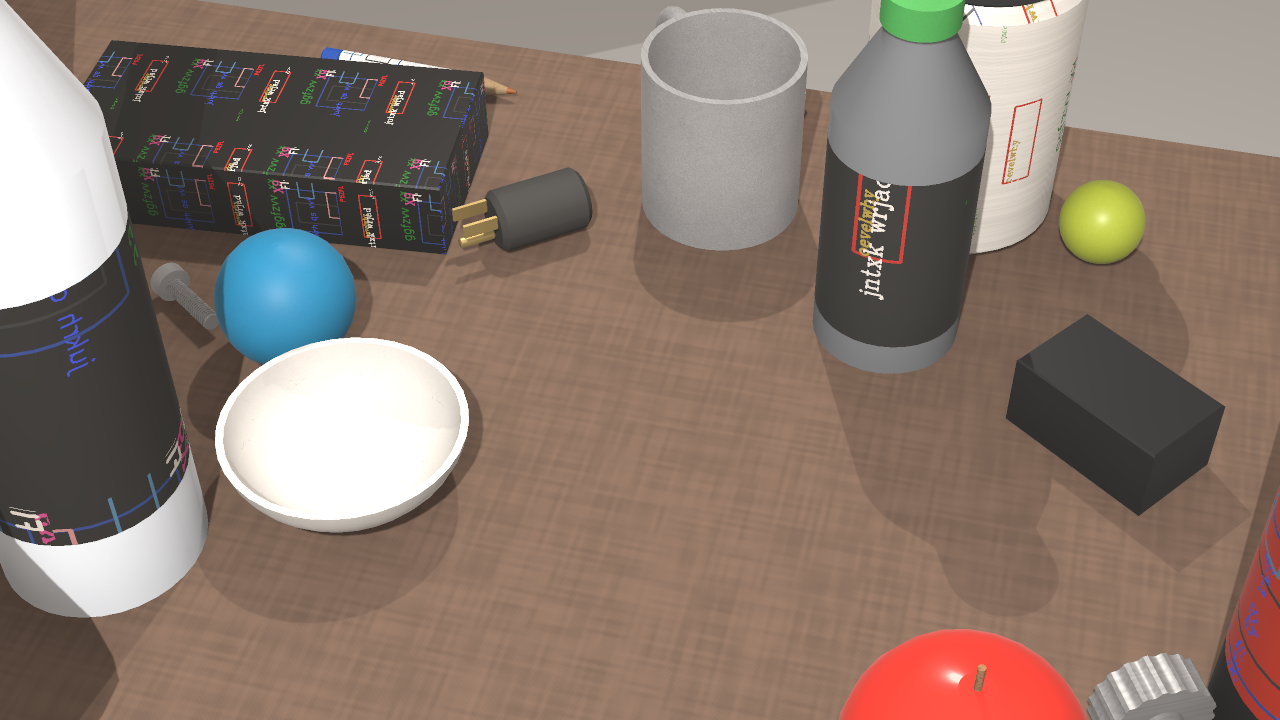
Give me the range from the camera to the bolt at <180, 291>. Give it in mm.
Around 764 millimetres

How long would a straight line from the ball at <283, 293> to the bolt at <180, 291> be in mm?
Around 79 millimetres

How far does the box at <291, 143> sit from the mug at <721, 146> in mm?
Around 190 millimetres

